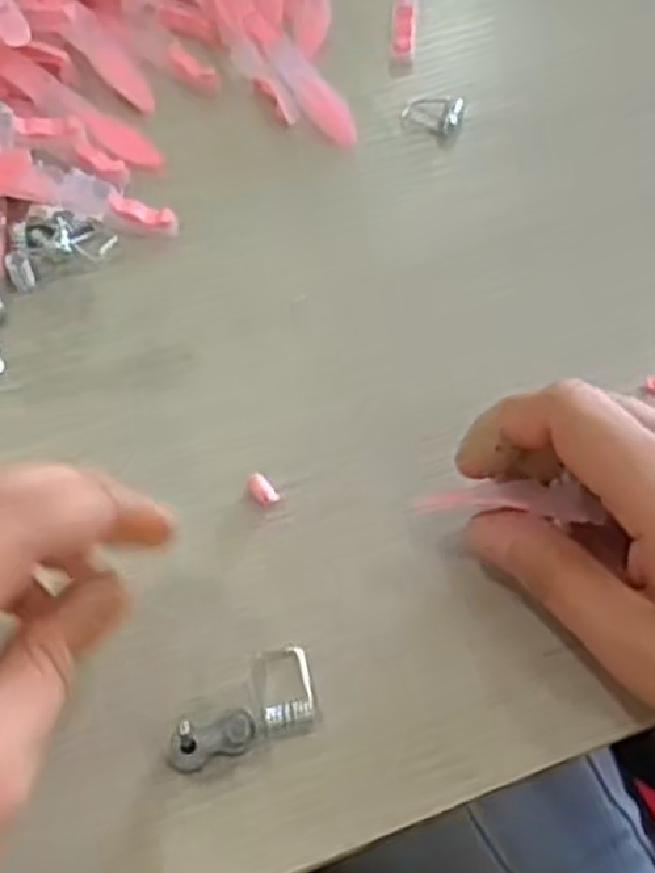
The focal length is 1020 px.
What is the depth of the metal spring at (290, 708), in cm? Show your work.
Opposite edges: (290, 645), (290, 734)
Real size ≈ 2.5 cm
Size in the image = 734 − 645 = 89 px
Distance from the camera = focal length × real size / size in the image = 1020 × 2.5 / 89 = 28.7 cm
